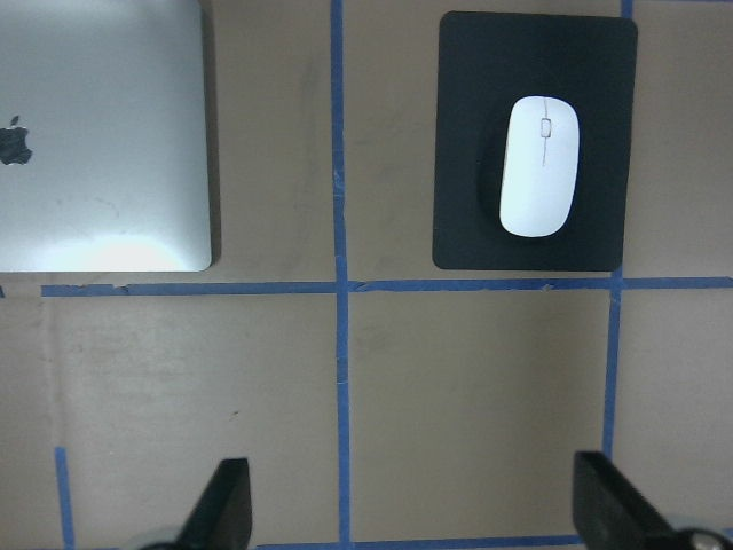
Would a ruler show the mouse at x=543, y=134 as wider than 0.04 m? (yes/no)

yes

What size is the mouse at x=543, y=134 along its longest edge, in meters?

0.112

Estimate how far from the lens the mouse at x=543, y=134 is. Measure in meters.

0.420

